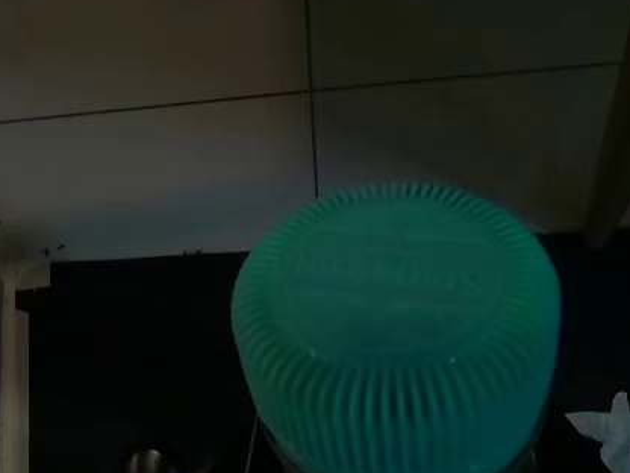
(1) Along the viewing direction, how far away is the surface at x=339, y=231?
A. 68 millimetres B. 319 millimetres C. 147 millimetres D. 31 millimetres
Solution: A
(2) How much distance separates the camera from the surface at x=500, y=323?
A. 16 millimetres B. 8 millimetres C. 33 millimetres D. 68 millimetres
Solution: D
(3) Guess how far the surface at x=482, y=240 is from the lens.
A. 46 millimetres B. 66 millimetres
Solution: B
